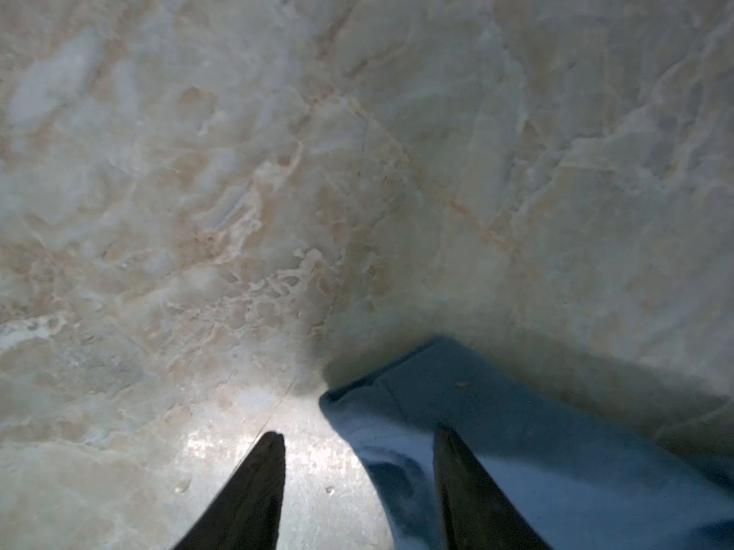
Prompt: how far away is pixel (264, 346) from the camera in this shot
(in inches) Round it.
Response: 4 inches

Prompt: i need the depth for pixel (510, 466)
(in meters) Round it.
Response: 0.10 meters

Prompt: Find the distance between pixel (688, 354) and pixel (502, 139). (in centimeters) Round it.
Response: 10 centimeters

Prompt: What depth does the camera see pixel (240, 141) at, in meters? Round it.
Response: 0.10 meters

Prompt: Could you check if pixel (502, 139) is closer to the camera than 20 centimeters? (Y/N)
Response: Y

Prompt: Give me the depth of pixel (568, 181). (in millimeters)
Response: 103 millimeters

